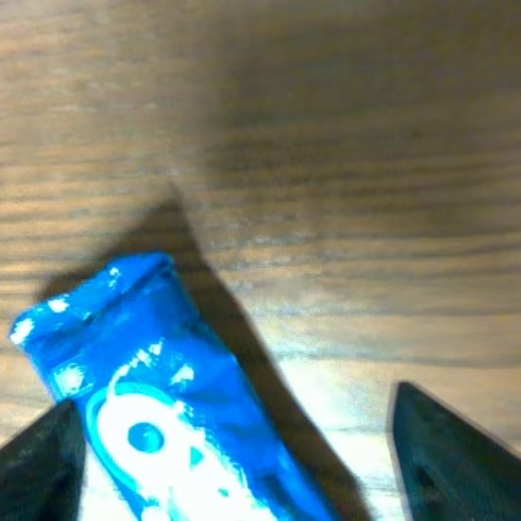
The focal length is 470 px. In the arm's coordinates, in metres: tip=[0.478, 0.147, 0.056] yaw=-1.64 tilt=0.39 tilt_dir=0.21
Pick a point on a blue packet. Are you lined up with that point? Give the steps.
Blue packet: at (120, 345)
Where the gripper would land: (242, 367)
Offset right in the image ≈ -0.033 m
Offset up in the image ≈ 0.010 m
Image right, in the arm's axes = (cos(yaw), sin(yaw)) = (cos(-1.64), sin(-1.64)) = (-0.069, -0.998)
Image up, in the arm's axes = (-sin(yaw), cos(yaw)) = (0.998, -0.069)
Move = offset right × image right + offset up × image up = -0.033 × (-0.069, -0.998) + 0.010 × (0.998, -0.069) = (0.012, 0.032) m
Goal = tip + move = (0.478, 0.147) + (0.012, 0.032) = (0.490, 0.179) m
Length of the move = √(0.012² + 0.032²) = 0.034 m
Lined up (within 0.02 m)? 0.034 ≥ 0.02, so no
